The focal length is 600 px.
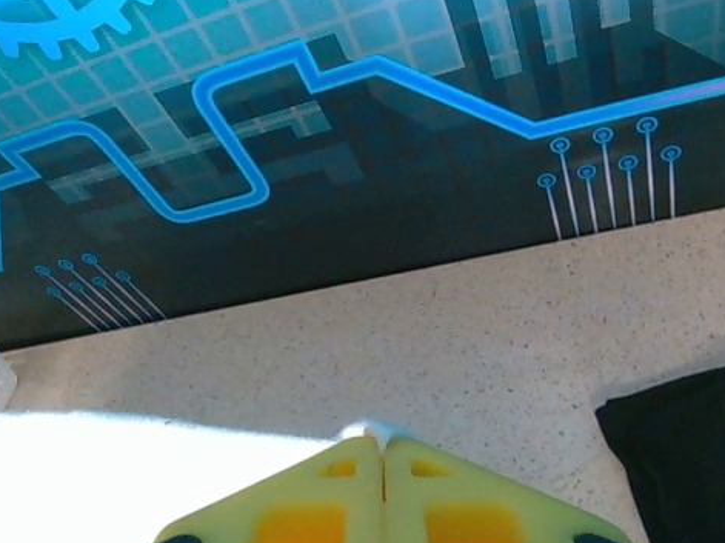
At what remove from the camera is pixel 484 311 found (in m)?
0.604

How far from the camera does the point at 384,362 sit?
2.015 feet

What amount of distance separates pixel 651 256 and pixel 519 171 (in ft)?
0.501

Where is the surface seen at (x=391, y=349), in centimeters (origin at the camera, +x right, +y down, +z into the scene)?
(3.0, 8.0, 61.9)

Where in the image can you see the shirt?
(51, 486)

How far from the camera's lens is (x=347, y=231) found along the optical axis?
2.087 ft

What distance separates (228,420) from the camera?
2.115 ft

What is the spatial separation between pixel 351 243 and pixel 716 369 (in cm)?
35.9

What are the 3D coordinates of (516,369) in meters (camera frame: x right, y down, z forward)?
(0.141, 0.090, 0.553)

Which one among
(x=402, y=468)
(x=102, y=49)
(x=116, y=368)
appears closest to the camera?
(x=402, y=468)

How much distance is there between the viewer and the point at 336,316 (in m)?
0.675

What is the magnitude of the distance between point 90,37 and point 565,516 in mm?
527

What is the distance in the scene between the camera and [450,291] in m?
0.635

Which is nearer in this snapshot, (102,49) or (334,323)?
(102,49)

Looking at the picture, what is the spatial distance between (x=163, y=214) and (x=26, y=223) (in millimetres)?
163

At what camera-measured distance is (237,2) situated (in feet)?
1.470

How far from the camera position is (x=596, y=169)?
21.55 inches

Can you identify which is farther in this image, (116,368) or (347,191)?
(116,368)
